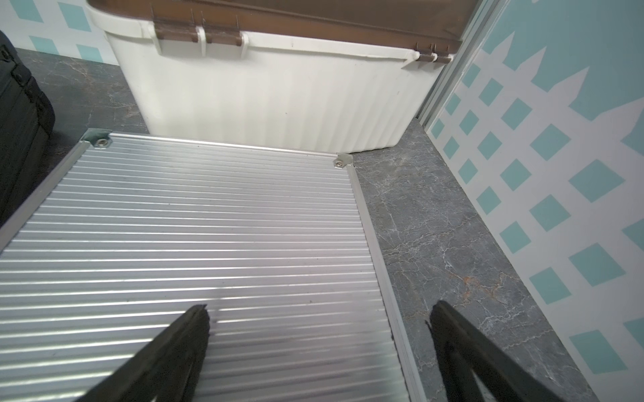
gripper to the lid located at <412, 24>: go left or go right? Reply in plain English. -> With the gripper as reference, the lid located at <412, 24> sits to the right.
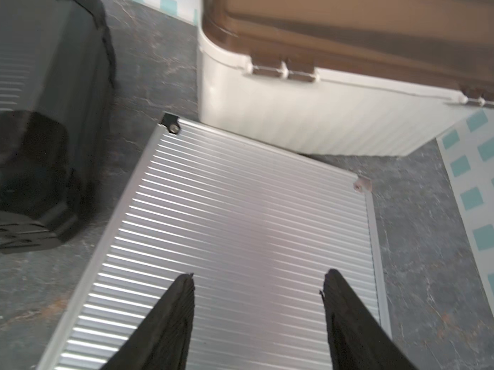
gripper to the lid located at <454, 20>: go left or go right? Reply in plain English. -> With the gripper as reference, the lid located at <454, 20> sits to the right.
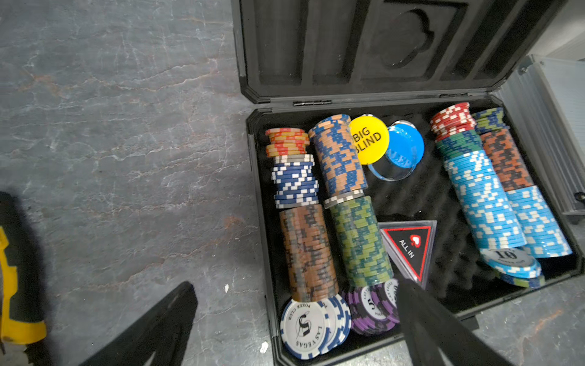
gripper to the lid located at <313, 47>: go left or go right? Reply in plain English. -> With the gripper as reference, the lid located at <313, 47> sits to the right.
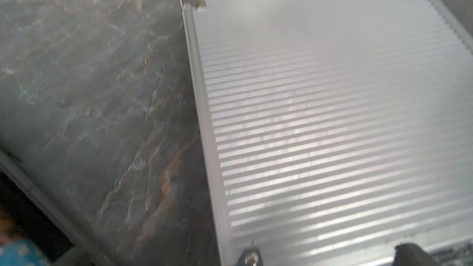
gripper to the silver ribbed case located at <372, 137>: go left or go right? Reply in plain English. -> With the gripper as reference, the silver ribbed case located at <372, 137> sits to the right.
